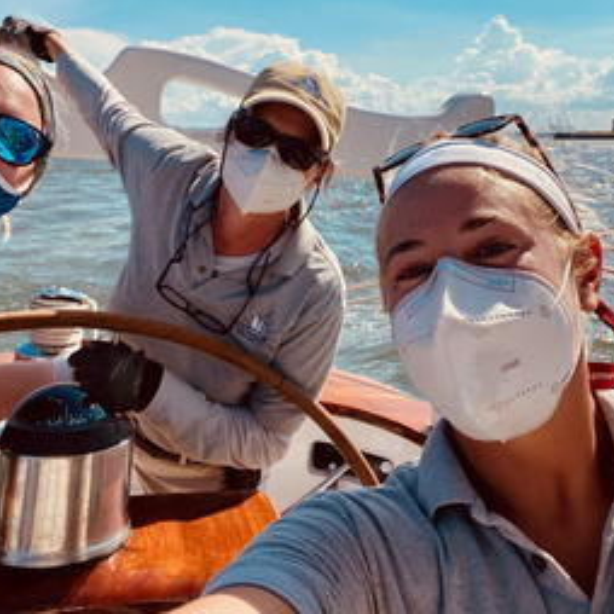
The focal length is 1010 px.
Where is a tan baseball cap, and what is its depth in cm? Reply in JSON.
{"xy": [300, 97], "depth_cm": 185.7}
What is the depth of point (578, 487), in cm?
116.4
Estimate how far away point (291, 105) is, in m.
1.875
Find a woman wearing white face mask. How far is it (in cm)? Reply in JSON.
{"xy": [194, 279], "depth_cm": 188.4}
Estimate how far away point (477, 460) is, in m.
1.193
